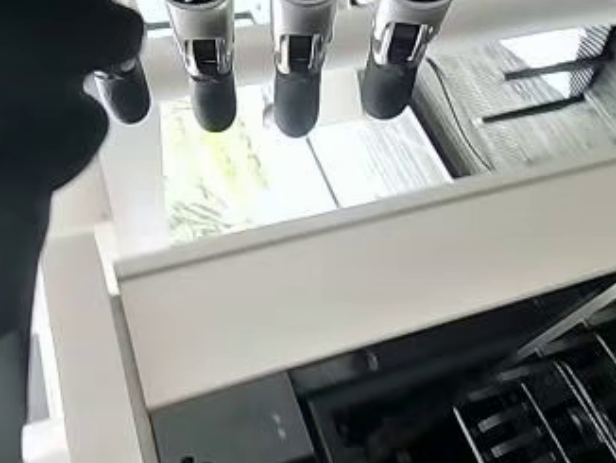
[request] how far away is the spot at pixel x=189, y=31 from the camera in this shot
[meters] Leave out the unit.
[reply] 0.150
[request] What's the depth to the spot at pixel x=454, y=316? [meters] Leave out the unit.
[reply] 0.460
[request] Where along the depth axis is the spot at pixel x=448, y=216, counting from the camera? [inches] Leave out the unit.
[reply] 19.6
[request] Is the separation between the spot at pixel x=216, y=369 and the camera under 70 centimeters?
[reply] yes
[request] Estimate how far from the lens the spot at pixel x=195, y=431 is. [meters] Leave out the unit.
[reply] 0.366
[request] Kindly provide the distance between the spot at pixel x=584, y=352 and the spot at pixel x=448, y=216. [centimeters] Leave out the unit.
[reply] 13.6
